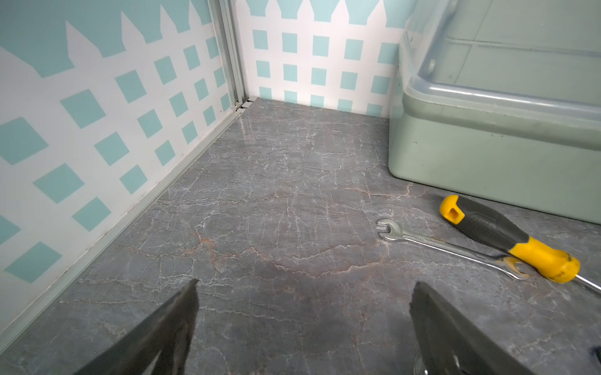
Kindly provide the distance between the wrench near 439,244 and the spot at 424,156. Answer in m. Round it.
Answer: 0.09 m.
Are the camera and the wrench near 439,244 more than 0.3 m apart? Write 1 for yes and 0 for no.
Answer: 0
how far is it the spot at 480,90 to the spot at 205,300
Answer in m. Round it.
Answer: 0.28 m.
how much further back is the spot at 192,65 compared to the spot at 237,249
Answer in m. Round it.
Answer: 0.16 m.
How much further from the camera does the spot at 424,156 appear to be than the spot at 205,300 in m? Round it.
Answer: 0.05 m.
The spot at 147,331 and the spot at 480,90: which is further from the camera?
Answer: The spot at 480,90.
